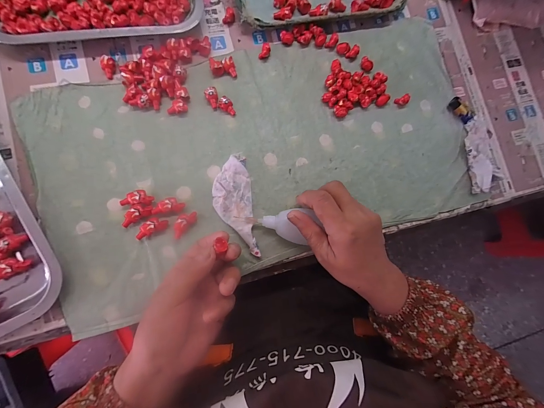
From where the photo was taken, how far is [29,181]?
0.943ft

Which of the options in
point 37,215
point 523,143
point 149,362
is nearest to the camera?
point 149,362

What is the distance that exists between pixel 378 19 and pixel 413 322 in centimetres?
43.0

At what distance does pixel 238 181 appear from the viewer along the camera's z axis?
31.3 cm

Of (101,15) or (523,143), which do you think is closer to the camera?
(101,15)

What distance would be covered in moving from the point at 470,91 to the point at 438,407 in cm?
42.6

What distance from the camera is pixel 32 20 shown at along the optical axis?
29.0 cm

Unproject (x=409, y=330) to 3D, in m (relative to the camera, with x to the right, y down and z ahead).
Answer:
(0.155, 0.143, 0.274)

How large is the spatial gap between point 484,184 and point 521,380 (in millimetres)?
1453

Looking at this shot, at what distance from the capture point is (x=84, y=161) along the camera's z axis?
0.981 ft

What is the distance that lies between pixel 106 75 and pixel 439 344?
0.502 meters

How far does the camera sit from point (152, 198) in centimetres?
29.7

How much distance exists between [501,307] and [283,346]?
1.355 meters

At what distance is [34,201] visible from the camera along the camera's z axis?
285 millimetres

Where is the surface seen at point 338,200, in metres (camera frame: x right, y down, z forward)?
(0.075, -0.004, 0.274)

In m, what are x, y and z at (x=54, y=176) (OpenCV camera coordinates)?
(-0.263, -0.033, 0.292)

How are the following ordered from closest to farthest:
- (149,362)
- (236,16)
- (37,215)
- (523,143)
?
1. (149,362)
2. (37,215)
3. (236,16)
4. (523,143)

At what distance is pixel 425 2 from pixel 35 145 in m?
0.591

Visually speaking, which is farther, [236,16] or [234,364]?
[236,16]

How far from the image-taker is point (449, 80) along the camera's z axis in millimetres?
374

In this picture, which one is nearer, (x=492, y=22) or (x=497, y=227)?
(x=492, y=22)

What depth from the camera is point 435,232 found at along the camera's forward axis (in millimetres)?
1142

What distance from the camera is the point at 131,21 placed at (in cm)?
31.1
